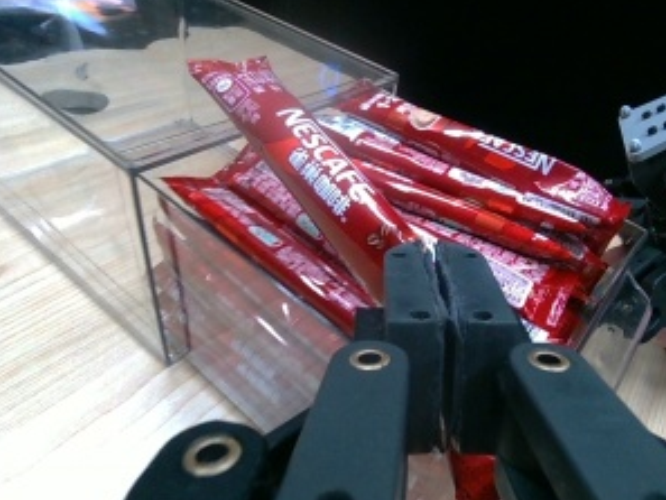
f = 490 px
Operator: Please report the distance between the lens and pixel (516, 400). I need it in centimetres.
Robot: 7 cm
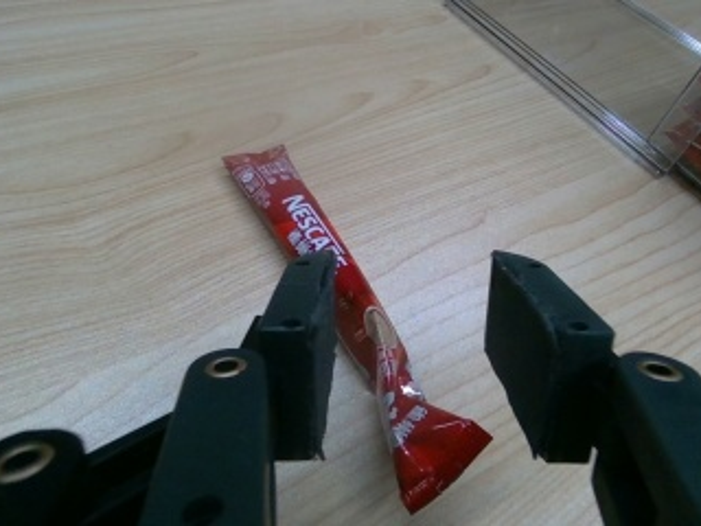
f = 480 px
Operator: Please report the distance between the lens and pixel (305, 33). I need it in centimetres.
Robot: 27 cm
